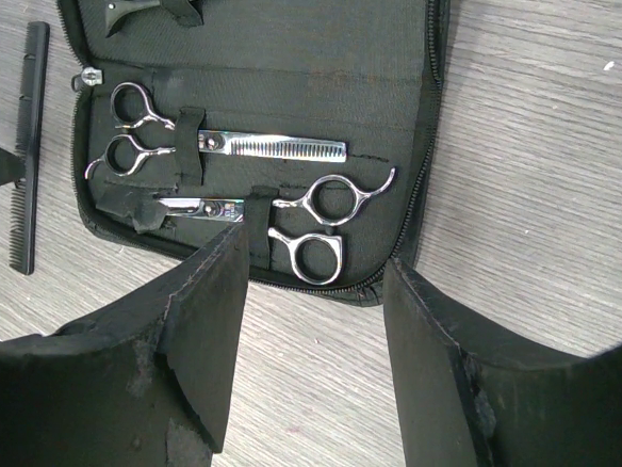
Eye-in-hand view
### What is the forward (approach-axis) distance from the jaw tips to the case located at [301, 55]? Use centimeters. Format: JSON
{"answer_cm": 11.6}

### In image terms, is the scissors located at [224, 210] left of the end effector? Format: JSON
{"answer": true}

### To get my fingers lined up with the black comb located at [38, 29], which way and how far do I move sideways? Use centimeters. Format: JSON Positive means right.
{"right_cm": -18.0}

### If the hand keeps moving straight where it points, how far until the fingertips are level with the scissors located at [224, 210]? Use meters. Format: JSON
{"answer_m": 0.075}

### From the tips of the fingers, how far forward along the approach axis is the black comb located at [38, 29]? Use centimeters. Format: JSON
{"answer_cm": 19.9}

